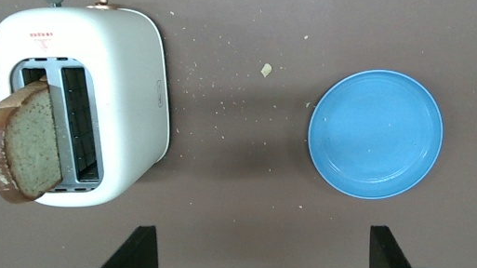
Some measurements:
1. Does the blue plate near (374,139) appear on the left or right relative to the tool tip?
That's right.
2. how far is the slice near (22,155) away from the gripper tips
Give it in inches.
Roughly 11.7 inches.
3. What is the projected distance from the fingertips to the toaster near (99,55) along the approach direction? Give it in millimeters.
Still 218 millimeters.
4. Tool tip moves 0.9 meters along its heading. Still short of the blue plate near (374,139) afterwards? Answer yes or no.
no
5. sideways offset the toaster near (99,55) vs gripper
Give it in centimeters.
Roughly 18.6 centimeters to the left for the toaster near (99,55).
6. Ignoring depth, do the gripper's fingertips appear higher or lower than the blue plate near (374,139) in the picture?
In the picture, the gripper's fingertips appear lower than the blue plate near (374,139).
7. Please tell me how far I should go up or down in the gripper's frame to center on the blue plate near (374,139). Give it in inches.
The gripper's vertical error to the blue plate near (374,139), expressed in its own frame, is 1.4 inches down.
